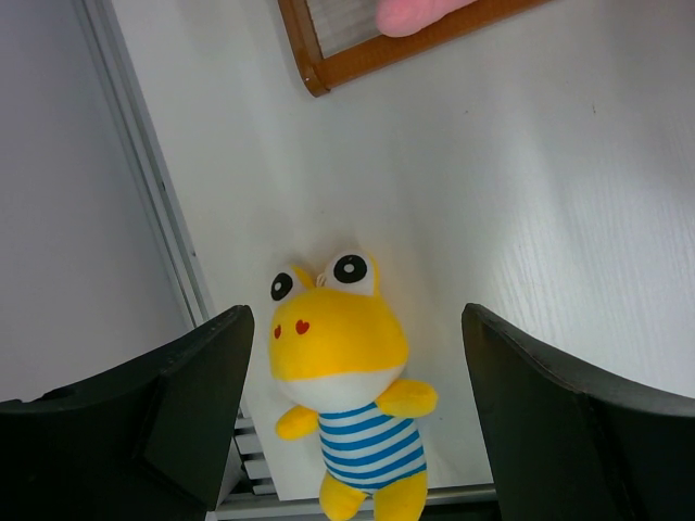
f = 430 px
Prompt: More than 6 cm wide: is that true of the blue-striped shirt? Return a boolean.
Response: True

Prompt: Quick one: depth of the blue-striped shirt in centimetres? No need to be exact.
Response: ~30 cm

